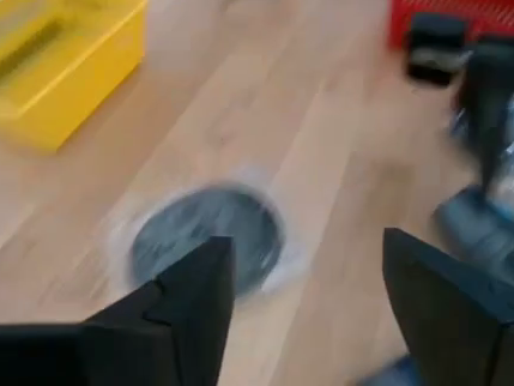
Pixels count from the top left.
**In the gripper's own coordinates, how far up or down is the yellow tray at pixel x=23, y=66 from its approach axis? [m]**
0.030 m up

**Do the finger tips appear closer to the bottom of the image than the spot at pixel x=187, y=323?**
No

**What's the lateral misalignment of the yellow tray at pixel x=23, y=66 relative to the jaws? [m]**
0.229 m to the left

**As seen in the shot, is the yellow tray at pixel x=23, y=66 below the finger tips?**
No

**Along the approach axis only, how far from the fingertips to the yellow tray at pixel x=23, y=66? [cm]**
About 25.4 cm

